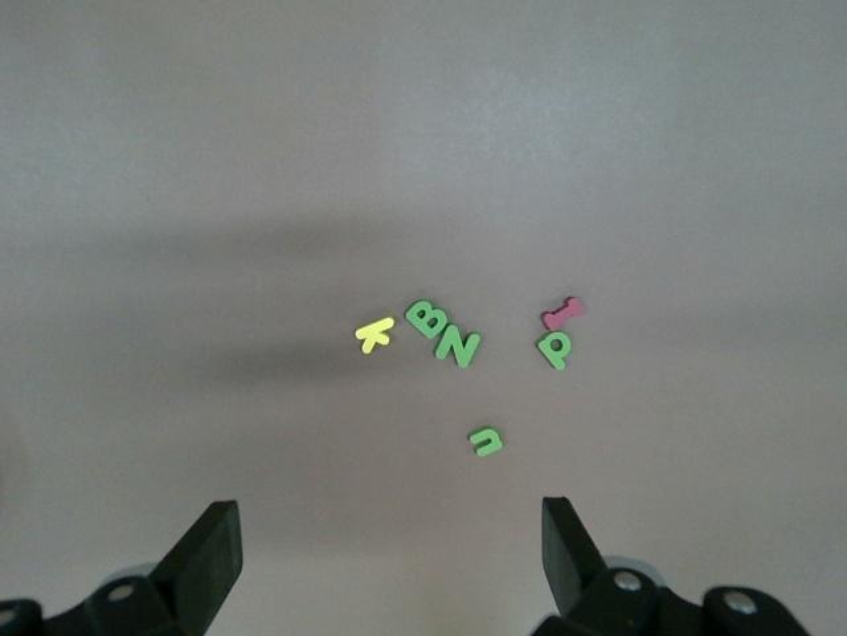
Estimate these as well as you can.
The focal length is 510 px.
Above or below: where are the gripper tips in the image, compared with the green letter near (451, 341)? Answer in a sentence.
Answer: In the image, the gripper tips are below the green letter near (451, 341).
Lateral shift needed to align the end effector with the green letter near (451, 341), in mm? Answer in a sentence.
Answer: Taken left-right from the claw, the green letter near (451, 341) is located 35 mm right.
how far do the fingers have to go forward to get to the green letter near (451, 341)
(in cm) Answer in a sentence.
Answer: For the fingertips to be even with the green letter near (451, 341), the arm must advance 26.9 cm.
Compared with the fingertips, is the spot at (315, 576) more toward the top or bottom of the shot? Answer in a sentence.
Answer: The spot at (315, 576) is nearer the bottom of the shot than the fingertips.
